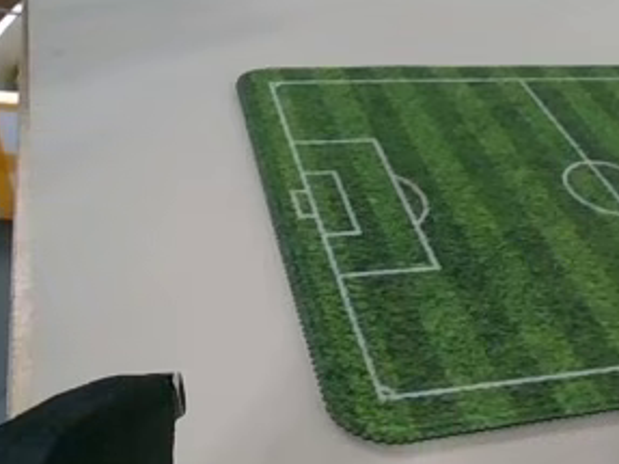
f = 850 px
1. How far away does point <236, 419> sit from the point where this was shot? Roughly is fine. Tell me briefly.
20 cm or so.
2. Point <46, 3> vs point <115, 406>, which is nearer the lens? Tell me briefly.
Point <115, 406>, I think.
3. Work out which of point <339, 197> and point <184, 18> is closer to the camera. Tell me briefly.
Point <339, 197> is in front.
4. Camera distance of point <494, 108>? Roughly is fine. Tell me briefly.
Around 34 cm.
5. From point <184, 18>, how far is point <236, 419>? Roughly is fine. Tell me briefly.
My estimate is 24 cm.
